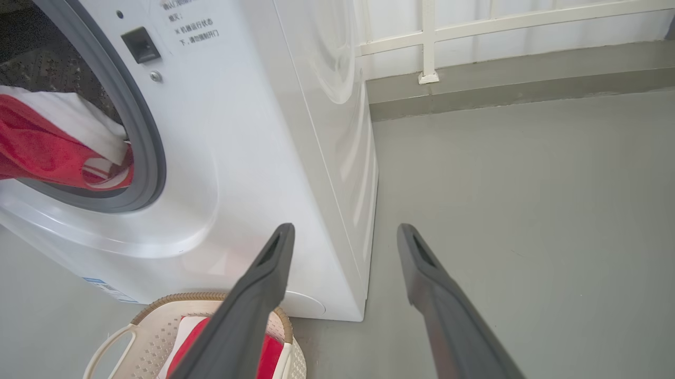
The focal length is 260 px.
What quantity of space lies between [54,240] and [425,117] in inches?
38.77

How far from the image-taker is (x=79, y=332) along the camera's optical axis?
1.955 ft

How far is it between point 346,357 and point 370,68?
978 mm

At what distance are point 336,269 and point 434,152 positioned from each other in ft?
1.83

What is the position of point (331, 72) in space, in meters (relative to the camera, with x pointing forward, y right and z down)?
(0.318, -0.005, -0.144)

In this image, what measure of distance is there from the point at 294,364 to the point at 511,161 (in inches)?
26.37

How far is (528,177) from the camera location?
23.88 inches

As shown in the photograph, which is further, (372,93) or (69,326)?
(372,93)

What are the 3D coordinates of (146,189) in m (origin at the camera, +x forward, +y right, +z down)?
(0.306, -0.227, 0.000)

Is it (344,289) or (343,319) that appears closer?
(344,289)

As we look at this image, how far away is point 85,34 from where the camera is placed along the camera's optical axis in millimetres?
188

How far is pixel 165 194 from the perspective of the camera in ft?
1.02

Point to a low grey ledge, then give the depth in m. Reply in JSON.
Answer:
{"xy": [528, 90], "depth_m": 0.807}

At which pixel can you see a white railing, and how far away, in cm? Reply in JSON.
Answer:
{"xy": [427, 42], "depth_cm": 86.7}

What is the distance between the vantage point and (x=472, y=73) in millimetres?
923

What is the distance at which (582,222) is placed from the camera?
0.49 metres

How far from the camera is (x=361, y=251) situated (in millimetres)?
447

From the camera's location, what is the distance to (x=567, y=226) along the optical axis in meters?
0.49

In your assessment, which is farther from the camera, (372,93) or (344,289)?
(372,93)
